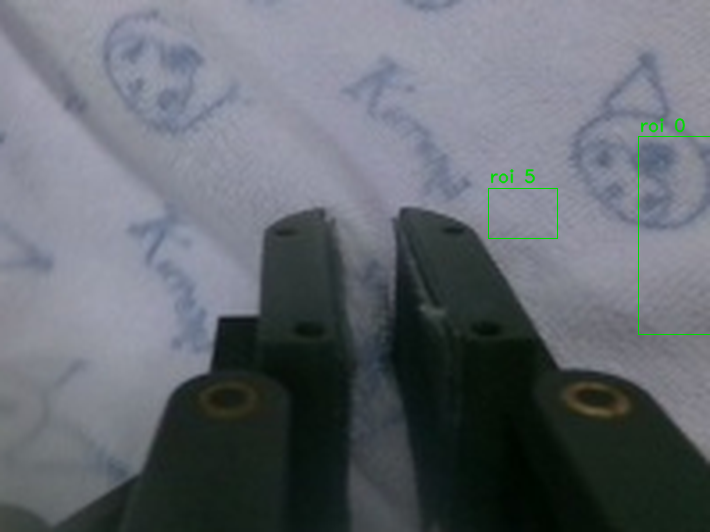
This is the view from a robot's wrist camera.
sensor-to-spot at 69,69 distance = 0.149 metres
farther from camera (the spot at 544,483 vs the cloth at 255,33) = the cloth at 255,33
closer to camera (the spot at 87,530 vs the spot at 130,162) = the spot at 87,530
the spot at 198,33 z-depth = 0.150 metres
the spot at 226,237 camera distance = 0.121 metres
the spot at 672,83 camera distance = 0.122 metres
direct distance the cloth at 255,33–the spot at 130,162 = 0.037 metres
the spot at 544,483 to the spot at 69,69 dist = 0.124 metres
